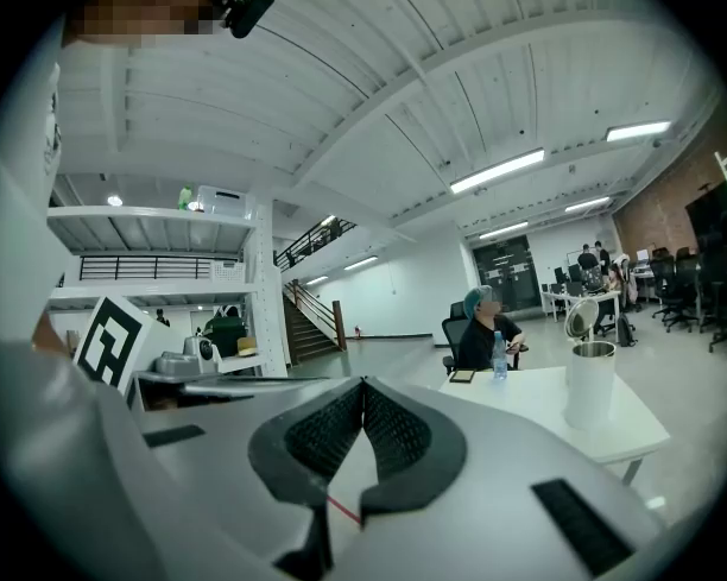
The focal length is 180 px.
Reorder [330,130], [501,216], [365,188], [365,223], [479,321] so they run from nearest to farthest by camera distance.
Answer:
[479,321]
[330,130]
[365,188]
[365,223]
[501,216]

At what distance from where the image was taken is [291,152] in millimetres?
1526

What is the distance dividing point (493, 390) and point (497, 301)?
0.712m

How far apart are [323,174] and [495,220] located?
406.2cm

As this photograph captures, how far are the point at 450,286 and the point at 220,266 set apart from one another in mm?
4033

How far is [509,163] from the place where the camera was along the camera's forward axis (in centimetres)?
135.4

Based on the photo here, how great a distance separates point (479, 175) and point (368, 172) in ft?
4.355

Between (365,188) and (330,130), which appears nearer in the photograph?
(330,130)

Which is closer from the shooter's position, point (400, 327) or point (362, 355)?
point (362, 355)

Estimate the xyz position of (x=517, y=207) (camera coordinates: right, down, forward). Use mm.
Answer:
(3471, -1893, 3083)

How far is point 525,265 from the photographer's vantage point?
12.980 ft

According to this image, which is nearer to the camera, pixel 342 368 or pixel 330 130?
pixel 330 130

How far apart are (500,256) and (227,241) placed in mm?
6029

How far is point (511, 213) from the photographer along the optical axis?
3324mm

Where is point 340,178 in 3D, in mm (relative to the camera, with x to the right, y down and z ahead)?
(-303, -1442, 2091)

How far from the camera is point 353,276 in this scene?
18.636 feet

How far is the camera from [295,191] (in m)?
1.874

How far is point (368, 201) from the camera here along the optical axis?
2.693 m

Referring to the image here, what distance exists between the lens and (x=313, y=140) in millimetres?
1438

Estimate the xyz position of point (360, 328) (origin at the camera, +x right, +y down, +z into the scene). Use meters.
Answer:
(-0.096, 1.194, 5.546)

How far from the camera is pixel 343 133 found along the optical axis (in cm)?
125.9

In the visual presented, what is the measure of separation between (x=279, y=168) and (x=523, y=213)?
4.897 metres

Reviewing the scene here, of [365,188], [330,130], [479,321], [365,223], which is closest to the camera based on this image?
[479,321]
